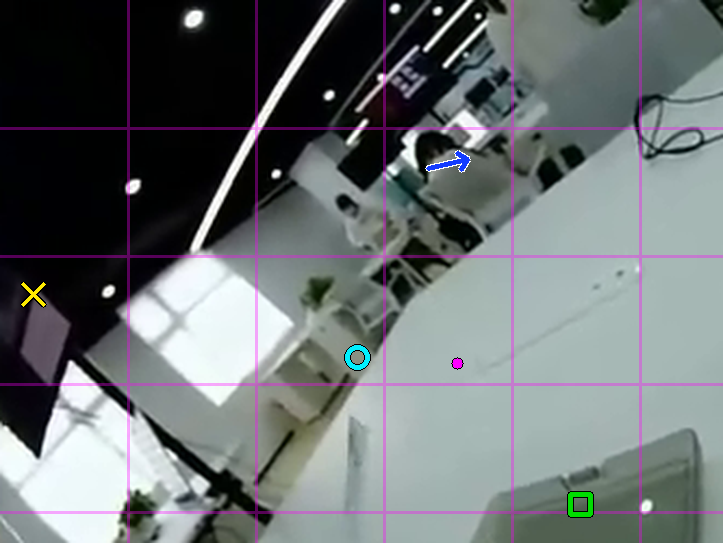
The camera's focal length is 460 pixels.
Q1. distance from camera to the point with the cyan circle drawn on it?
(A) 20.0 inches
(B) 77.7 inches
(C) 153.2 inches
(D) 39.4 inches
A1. C

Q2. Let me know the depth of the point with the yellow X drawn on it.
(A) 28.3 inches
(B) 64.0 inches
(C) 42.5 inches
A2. A

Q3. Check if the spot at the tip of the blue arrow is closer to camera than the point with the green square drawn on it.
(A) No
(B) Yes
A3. A

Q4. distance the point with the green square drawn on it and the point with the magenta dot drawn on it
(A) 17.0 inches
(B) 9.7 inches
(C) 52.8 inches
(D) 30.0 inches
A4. A

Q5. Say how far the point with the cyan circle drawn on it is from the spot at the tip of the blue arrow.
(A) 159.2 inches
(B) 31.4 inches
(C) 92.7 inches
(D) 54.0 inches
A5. C

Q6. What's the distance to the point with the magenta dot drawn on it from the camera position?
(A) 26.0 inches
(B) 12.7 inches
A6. A

